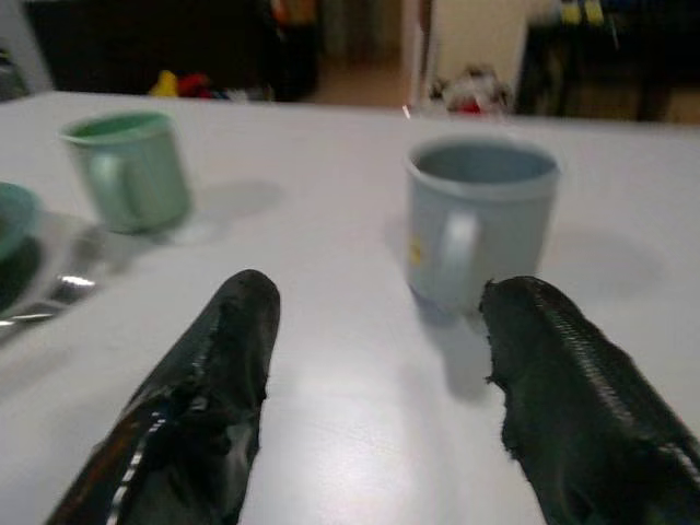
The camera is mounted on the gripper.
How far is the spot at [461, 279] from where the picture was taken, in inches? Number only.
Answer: 8.6
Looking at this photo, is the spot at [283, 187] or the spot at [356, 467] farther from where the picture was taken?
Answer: spot at [283, 187]
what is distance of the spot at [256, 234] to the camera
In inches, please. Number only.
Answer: 12.9
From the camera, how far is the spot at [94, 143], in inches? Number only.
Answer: 11.8
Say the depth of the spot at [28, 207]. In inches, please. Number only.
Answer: 12.1
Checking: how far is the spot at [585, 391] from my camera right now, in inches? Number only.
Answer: 2.5
